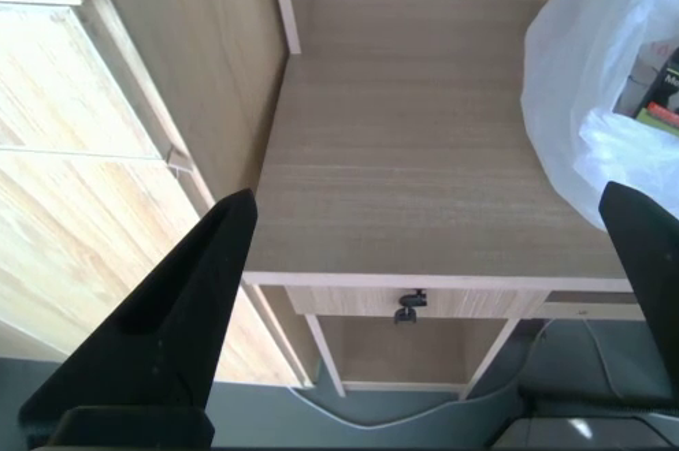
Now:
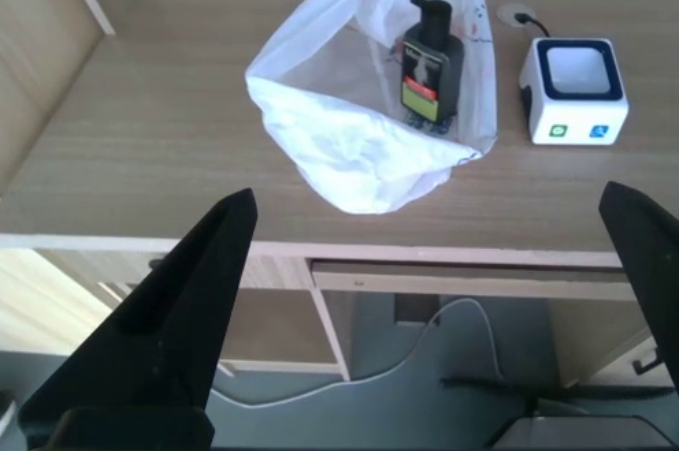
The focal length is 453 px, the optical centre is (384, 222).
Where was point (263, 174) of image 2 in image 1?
[515, 204]
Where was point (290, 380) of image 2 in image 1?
[404, 400]
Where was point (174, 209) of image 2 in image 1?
[437, 243]
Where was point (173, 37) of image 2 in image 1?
[362, 57]
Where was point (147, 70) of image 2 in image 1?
[349, 92]
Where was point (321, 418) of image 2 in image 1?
[440, 439]
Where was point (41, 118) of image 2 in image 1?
[253, 143]
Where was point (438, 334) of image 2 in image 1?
[546, 349]
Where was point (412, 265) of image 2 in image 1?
hidden
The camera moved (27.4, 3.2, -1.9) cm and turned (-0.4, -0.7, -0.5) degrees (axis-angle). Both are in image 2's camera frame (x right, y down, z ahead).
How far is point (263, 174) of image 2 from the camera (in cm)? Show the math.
Same point in image 1: (515, 204)
Lens distortion: small
With the camera's turn undone = (515, 204) rotated by (0.4, 0.7, 0.5) degrees = (521, 202)
Parallax in x = 521 - 263 = 258 px
Pixels from centre = 521 - 384 = 137 px
Depth = (focal length * move right - pixels from centre * move ahead) / parallax = (453 * 27.4 - 137 * (-1.9)) / 258 = (12412.2 - (-260.3)) / 258 = 12672.5 / 258 = 49.1 cm
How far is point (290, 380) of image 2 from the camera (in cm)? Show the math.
Same point in image 1: (404, 400)
Lens distortion: small
With the camera's turn undone = (404, 400) rotated by (0.4, 0.7, 0.5) degrees = (408, 397)
Parallax in x = 408 - 290 = 118 px
Pixels from centre = 408 - 384 = 24 px
Depth = (focal length * move right - pixels from centre * move ahead) / parallax = (453 * 27.4 - 24 * (-1.9)) / 118 = (12412.2 - (-45.6)) / 118 = 12457.8 / 118 = 105.6 cm
